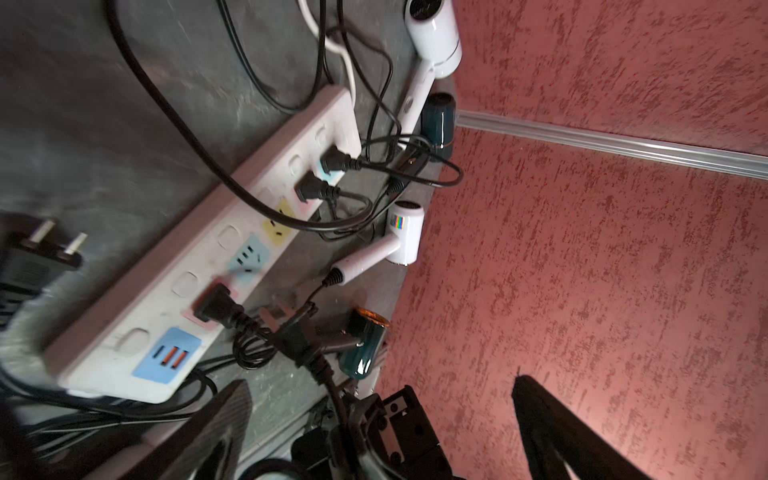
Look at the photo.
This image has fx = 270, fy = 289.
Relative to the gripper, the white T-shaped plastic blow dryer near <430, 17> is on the right.
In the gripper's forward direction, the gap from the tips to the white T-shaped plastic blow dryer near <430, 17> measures 0.390 m.
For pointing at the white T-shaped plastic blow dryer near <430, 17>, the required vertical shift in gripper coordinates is up.
